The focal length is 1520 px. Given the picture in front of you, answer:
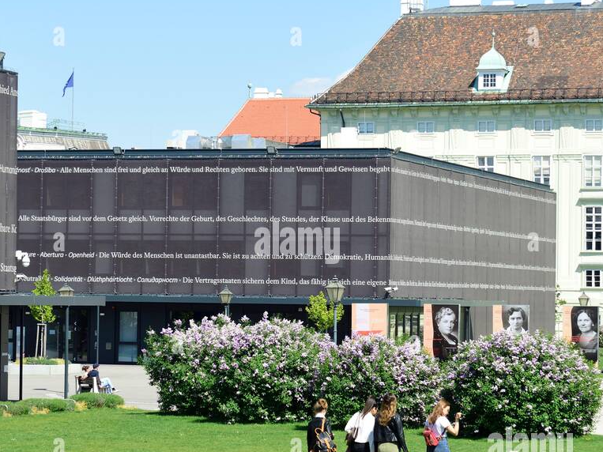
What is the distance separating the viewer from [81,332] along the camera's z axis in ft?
257

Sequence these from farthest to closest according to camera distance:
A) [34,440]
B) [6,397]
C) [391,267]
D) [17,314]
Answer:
[391,267] → [17,314] → [6,397] → [34,440]

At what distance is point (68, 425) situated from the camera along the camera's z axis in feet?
129

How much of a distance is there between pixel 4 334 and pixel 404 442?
24.5 meters

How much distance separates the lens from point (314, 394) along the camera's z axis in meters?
40.3

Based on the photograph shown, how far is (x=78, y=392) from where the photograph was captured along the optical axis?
5122 cm

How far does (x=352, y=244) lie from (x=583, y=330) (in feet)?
43.5

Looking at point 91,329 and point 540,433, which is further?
point 91,329

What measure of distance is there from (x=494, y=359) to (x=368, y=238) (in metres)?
37.2

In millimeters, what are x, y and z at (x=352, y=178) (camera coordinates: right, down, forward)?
(2478, -2340, 74637)

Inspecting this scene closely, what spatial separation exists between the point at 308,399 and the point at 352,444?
55.8 ft

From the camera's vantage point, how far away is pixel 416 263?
77.4 m

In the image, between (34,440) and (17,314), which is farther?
(17,314)

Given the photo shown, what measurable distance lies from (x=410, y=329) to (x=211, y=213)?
38.6 ft

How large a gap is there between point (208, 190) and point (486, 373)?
40768mm

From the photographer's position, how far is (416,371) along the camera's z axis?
38496mm

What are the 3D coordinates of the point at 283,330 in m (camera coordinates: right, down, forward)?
(-0.51, 2.92, 42.27)

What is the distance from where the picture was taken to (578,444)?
119 ft

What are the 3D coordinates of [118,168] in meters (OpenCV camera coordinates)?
(-9.35, -2.92, 77.69)

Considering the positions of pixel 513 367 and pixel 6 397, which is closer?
pixel 513 367

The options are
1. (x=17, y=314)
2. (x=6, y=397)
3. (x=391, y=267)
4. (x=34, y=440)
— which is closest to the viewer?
(x=34, y=440)

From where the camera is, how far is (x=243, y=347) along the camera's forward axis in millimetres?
41654

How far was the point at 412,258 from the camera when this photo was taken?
77.1 meters
